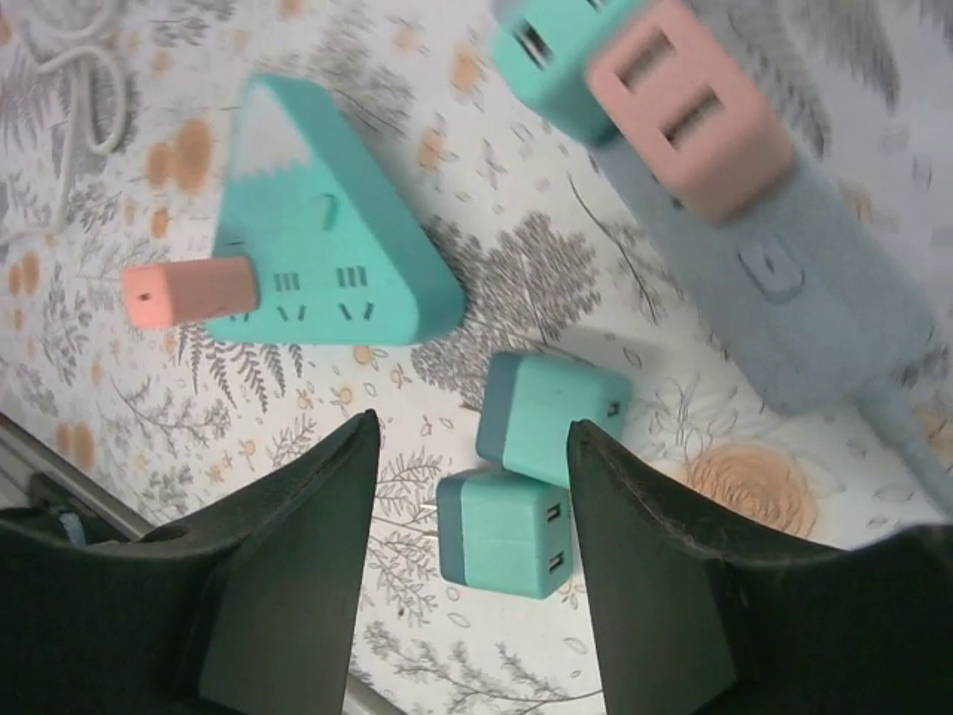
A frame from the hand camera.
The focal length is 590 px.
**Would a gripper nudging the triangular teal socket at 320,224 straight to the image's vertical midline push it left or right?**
right

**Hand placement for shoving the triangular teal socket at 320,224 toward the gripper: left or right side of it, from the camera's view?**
left

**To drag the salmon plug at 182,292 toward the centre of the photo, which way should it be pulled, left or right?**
right

